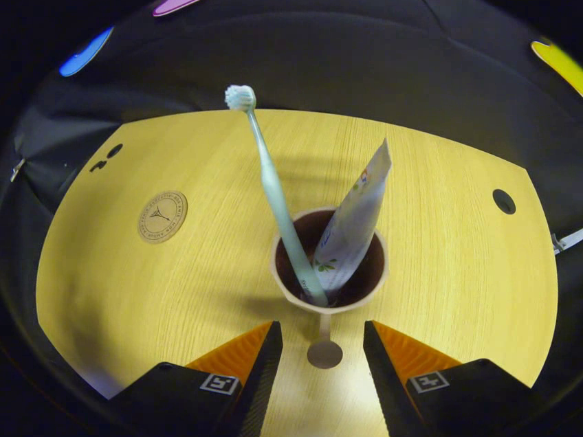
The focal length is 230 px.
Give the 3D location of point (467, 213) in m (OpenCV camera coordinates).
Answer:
(0.256, -0.012, 0.252)

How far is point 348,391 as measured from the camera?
0.155 meters

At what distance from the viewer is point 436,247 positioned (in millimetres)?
233

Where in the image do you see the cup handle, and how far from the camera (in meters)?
[324, 350], 0.110 meters

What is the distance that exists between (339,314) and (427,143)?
362 millimetres

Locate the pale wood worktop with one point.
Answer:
(450,275)

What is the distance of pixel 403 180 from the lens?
29.3 cm

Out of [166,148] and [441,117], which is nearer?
[441,117]

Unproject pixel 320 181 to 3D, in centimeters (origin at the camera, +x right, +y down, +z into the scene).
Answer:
(3.9, -5.8, 30.4)

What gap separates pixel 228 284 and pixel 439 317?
0.245 meters

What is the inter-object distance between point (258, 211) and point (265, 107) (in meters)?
0.280

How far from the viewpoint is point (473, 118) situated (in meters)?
0.245

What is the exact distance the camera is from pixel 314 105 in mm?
366

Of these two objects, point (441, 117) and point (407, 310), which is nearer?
point (407, 310)

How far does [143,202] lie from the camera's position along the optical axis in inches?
12.38

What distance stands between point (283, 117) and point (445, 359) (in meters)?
0.454

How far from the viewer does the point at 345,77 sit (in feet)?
0.889

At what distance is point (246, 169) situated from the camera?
328 mm

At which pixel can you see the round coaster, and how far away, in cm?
(161, 216), 29.3 cm

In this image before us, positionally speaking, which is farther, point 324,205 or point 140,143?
point 140,143
